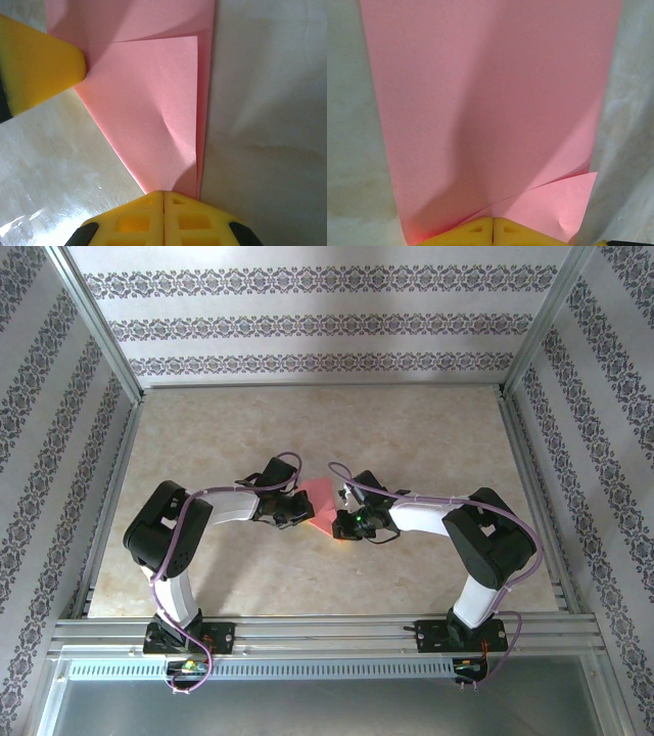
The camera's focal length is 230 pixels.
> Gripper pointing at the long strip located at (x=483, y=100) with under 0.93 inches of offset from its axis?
no
